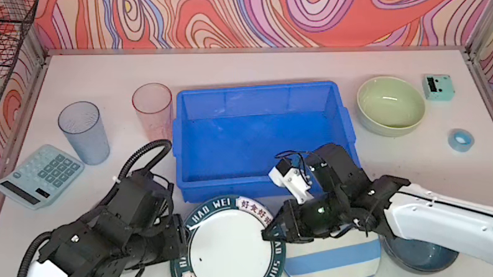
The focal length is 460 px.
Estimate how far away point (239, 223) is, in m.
0.84
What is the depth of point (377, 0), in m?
1.18
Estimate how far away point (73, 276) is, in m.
0.51
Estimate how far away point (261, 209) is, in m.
0.83
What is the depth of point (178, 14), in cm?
119.4
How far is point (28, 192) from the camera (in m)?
0.93
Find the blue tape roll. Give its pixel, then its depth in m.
(457, 146), 1.043 m
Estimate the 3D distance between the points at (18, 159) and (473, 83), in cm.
112.9
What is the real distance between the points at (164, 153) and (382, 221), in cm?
32.3
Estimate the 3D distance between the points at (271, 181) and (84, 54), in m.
0.71
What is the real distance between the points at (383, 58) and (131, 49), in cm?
70.1
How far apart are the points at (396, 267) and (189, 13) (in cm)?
76.3
